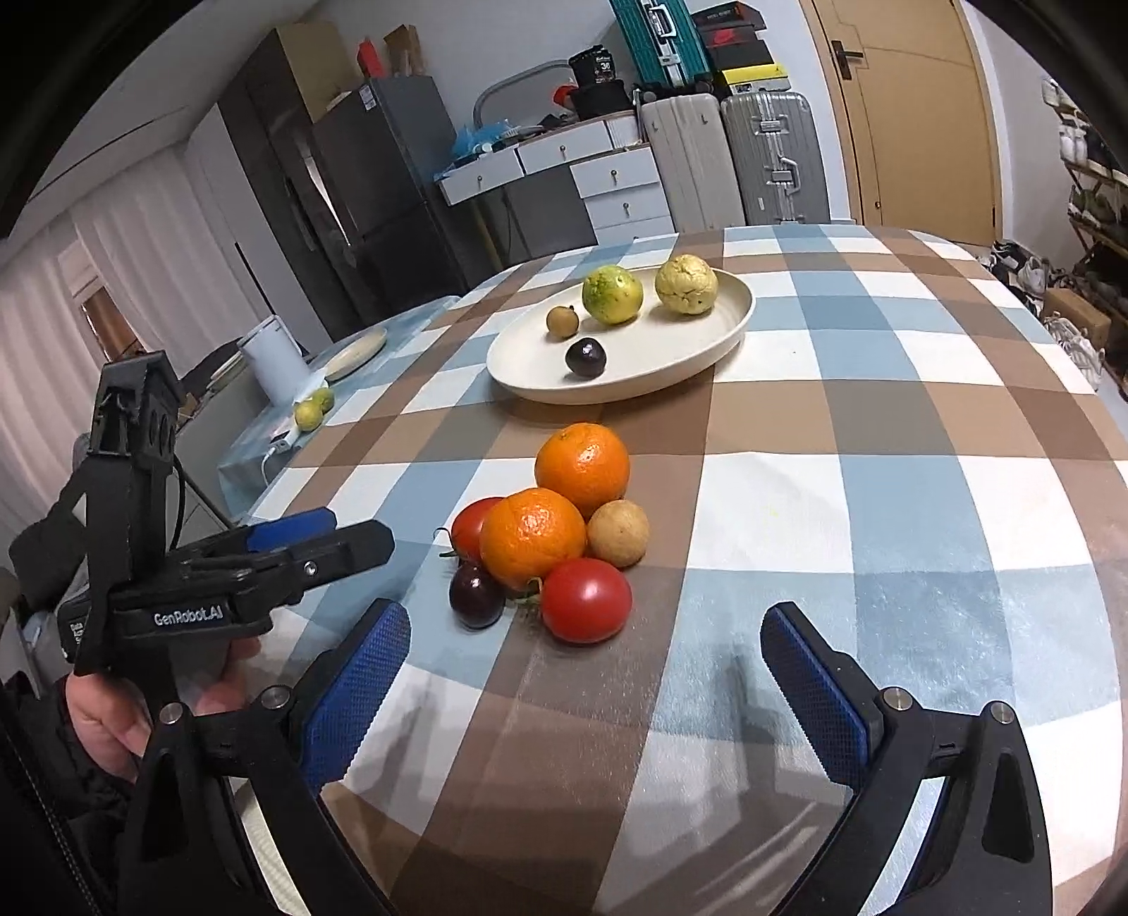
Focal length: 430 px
Q1. A laser rangefinder at the camera fires one pulse that strikes both the red tomato at pixel (585, 596) and the yellow-green fruit at pixel (612, 291). Does the reflection off the red tomato at pixel (585, 596) come back earlier?
A1. yes

Q2. With image rows numbered from the top starting at zero, is the row number of the dark purple fruit at pixel (476, 596) smaller than that of the yellow-green fruit at pixel (612, 291)?
A2. no

Q3. If a background remover erased everything farther away than the nearer of the yellow-green fruit at pixel (612, 291) and the dark purple fruit at pixel (476, 596), would the yellow-green fruit at pixel (612, 291) be erased?
A3. yes

